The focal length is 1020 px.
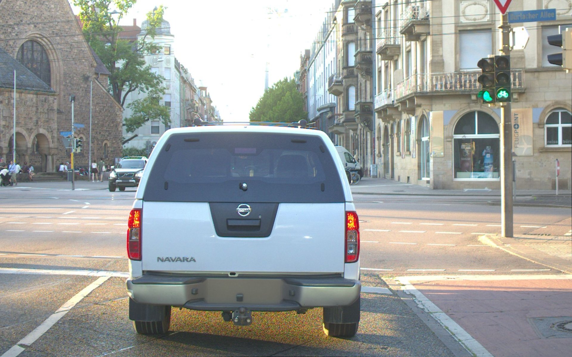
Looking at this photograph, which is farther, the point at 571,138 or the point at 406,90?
the point at 406,90

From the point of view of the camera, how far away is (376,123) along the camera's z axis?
7560 centimetres

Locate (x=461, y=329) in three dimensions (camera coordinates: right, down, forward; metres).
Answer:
(1.58, 1.36, 9.07)

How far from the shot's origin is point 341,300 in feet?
23.8

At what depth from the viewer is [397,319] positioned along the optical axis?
31.9 feet

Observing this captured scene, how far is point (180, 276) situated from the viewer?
737 centimetres

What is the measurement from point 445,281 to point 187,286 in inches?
220

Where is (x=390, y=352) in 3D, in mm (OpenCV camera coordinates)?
(848, 1406, 8130)

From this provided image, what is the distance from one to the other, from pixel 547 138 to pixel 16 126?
40898 millimetres

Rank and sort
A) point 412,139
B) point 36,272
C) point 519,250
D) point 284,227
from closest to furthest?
1. point 284,227
2. point 36,272
3. point 519,250
4. point 412,139

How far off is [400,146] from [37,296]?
5464cm

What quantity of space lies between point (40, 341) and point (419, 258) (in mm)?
7792

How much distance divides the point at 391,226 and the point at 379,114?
5270 centimetres

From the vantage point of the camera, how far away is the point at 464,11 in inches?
1926

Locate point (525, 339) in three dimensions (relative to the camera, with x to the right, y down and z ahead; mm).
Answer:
(2002, 1356, 8457)

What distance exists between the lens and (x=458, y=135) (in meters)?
49.1

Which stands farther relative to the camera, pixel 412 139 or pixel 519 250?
pixel 412 139

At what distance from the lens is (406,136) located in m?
61.6

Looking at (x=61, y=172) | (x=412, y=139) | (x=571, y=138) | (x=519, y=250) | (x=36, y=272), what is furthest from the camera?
(x=61, y=172)

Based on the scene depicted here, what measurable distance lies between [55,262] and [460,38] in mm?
37436

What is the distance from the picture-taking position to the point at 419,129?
57980 mm

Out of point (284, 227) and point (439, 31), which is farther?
point (439, 31)

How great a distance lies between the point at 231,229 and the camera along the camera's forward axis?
7404 mm
